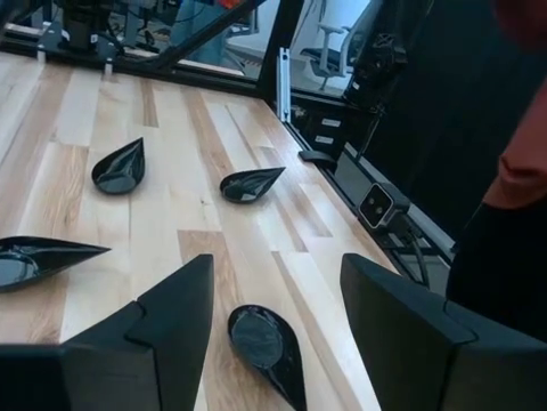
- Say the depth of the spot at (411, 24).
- about 8.9 feet
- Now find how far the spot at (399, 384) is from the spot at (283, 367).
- about 0.6 feet
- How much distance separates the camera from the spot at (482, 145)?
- about 7.3 feet
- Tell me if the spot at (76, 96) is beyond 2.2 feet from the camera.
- no
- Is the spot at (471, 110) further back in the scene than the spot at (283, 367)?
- yes
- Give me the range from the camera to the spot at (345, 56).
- about 11.9 feet
